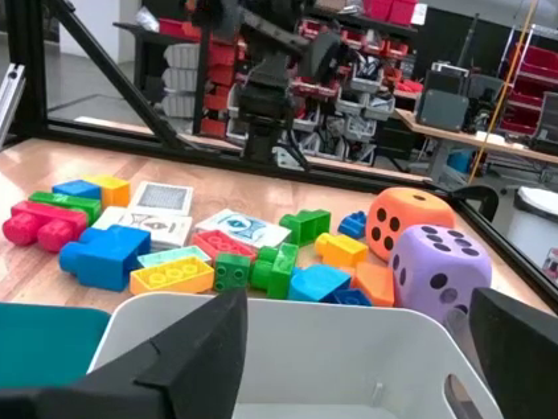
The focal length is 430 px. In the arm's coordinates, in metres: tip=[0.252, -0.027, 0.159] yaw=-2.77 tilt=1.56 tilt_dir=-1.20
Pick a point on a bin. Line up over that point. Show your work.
Bin: at (291, 376)
Spot straight below the gripper: below the image
Error right in the image ≈ -0.002 m
Error up in the image ≈ 0.132 m
Image right, in the arm's axes = (cos(yaw), sin(yaw)) = (cos(-2.77), sin(-2.77)) = (-0.932, -0.363)
Image up, in the arm's axes = (-sin(yaw), cos(yaw)) = (0.363, -0.932)
Move = error right · image right + error up · image up = -0.002 · (-0.932, -0.363) + 0.132 · (0.363, -0.932) = (0.050, -0.122) m
New position = tip + move = (0.252, -0.027) + (0.050, -0.122) = (0.302, -0.149) m
Distance to move = √(0.050² + (-0.122)²) = 0.132 m
Lined up to begin with (within 0.02 m)? 0.132 ≥ 0.02, so no
